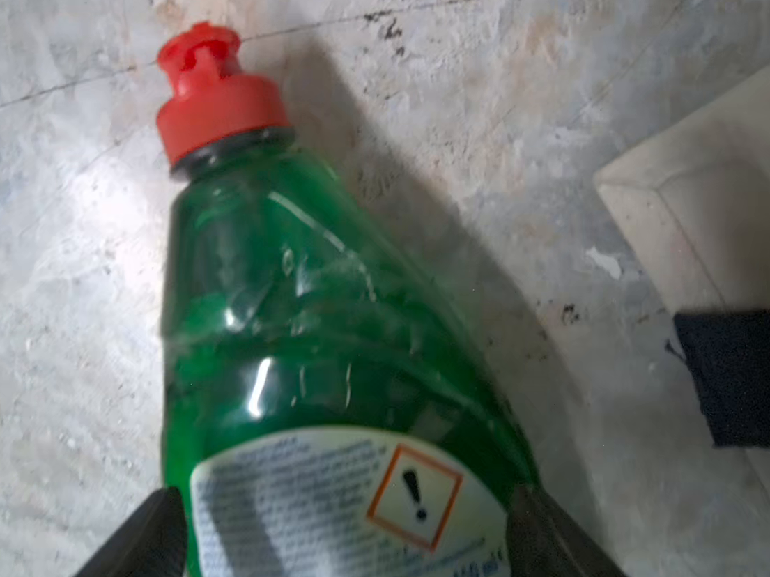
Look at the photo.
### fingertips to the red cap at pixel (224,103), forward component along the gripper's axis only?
4.2 centimetres

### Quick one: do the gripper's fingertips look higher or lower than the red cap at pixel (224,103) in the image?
Lower

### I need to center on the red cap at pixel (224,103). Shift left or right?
Left

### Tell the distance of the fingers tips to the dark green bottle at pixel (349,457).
1.5 centimetres

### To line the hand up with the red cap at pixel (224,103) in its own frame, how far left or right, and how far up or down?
Left: 2.5 centimetres and up: 6.9 centimetres

